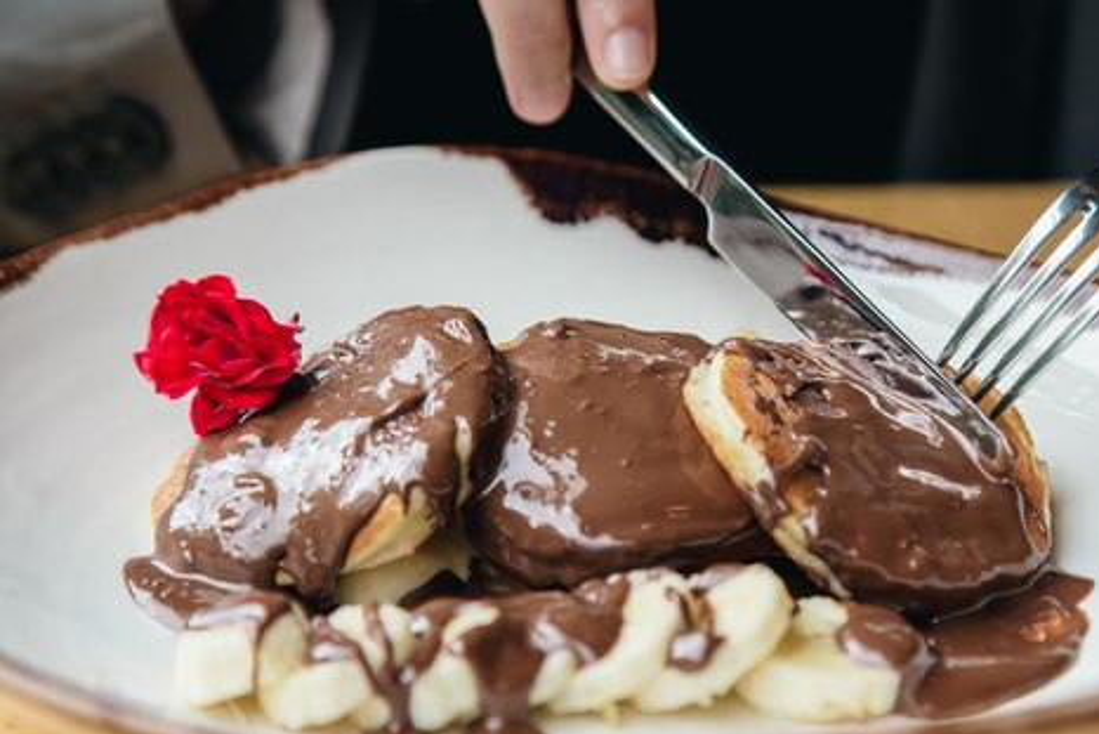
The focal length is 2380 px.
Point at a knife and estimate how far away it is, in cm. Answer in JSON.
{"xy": [774, 246], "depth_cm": 53.5}
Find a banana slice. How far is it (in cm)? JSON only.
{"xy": [819, 673], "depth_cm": 45.1}
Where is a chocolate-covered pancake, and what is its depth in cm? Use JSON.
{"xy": [338, 459], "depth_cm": 48.6}
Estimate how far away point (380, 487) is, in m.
0.48
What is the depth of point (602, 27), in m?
0.52
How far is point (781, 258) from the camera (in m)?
0.54
